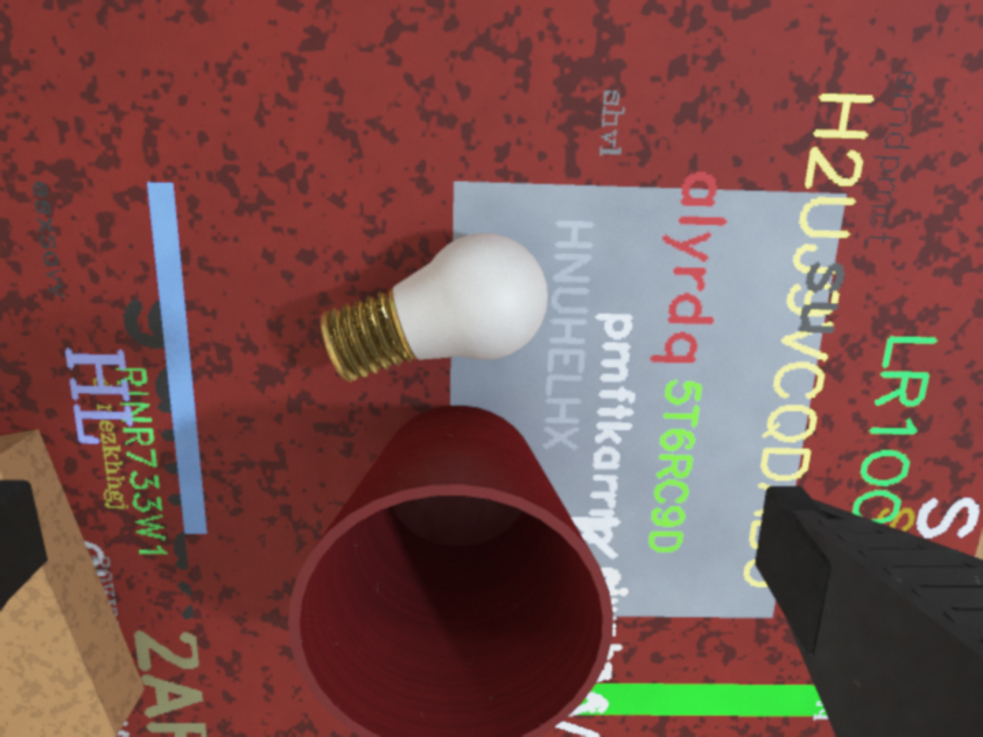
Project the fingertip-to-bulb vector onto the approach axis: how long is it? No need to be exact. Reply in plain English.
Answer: Still 133 millimetres.
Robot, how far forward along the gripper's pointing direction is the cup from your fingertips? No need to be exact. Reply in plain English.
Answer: Approximately 137 millimetres.
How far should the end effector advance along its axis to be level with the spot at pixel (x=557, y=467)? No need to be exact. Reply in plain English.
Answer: 168 millimetres more.
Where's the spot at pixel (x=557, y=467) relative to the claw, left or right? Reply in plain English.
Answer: From what I can see, right.
